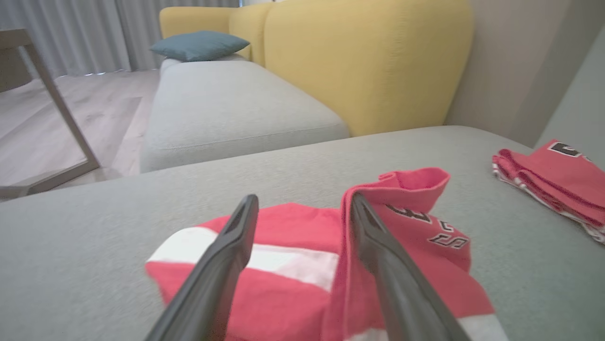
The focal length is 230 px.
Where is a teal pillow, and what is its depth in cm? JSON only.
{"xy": [204, 45], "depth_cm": 139.4}
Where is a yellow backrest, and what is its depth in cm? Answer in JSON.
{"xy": [372, 55], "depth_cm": 59.6}
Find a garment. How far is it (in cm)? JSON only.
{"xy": [305, 297], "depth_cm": 14.5}
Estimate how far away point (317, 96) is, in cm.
89.0
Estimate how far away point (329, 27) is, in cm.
75.2
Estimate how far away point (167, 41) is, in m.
1.438
